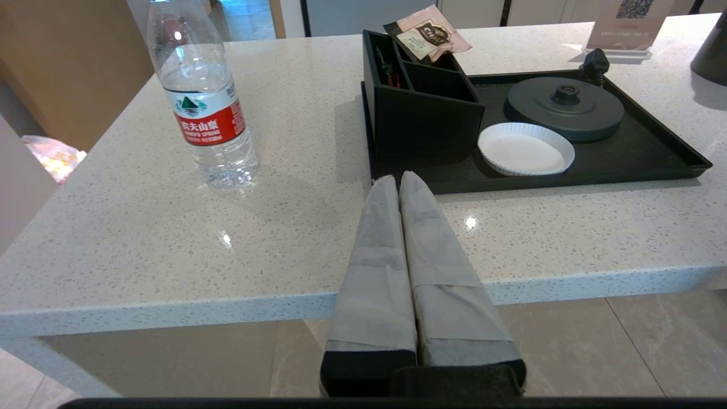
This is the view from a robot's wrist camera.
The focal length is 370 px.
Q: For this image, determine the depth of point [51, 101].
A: 175.1 cm.
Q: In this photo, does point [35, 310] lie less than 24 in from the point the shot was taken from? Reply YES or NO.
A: YES.
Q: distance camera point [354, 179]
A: It's roughly 41.4 cm from the lens.
